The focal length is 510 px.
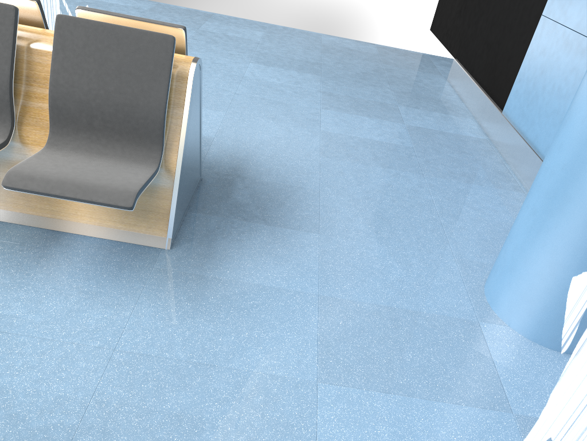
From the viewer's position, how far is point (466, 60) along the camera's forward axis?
6567 mm

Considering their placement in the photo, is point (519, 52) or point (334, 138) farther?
point (519, 52)

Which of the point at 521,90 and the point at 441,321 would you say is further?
the point at 521,90

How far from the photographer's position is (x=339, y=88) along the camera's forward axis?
4939mm

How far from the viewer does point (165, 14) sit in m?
6.30

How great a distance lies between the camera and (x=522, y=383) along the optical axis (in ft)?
6.63

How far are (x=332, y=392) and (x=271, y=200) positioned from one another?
1.32 metres

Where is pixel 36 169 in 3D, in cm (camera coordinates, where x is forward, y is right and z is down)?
(197, -99, -20)

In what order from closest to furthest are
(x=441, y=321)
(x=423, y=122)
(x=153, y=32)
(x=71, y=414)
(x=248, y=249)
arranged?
(x=71, y=414)
(x=153, y=32)
(x=441, y=321)
(x=248, y=249)
(x=423, y=122)

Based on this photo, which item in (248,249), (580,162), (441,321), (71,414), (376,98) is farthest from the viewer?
(376,98)

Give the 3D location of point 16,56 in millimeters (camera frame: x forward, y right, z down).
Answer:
(2173, -1185, -700)

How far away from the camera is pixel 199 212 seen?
105 inches

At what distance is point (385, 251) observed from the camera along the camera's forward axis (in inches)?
105

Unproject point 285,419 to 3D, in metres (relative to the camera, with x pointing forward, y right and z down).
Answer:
(1.69, -0.03, 0.66)

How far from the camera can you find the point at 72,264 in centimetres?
216

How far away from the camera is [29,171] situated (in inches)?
76.6

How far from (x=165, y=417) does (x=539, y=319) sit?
1.59 metres

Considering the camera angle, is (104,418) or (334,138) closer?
(104,418)

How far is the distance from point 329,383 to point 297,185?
1488 mm

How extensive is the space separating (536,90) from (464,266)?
192cm

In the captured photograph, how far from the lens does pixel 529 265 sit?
85.8 inches

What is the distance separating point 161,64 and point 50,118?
0.54m

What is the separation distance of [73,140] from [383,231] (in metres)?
1.63
